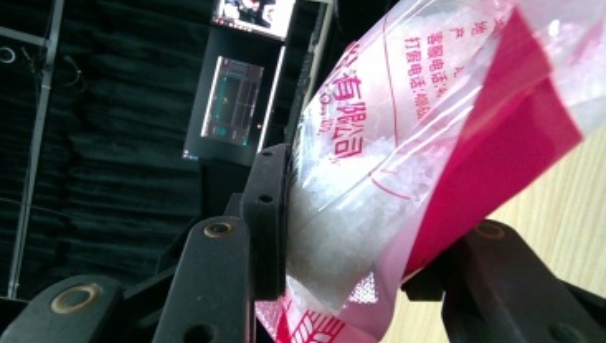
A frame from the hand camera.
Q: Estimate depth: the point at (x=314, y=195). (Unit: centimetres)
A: 8.2 cm.
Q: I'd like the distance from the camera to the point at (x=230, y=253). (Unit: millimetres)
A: 68 mm.
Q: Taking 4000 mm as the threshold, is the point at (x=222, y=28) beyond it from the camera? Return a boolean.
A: False
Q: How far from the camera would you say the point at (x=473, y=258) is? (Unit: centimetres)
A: 6.8 cm.
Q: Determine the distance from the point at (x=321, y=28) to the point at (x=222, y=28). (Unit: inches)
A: 20.6 in.
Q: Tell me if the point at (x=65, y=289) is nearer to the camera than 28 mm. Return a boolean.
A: False
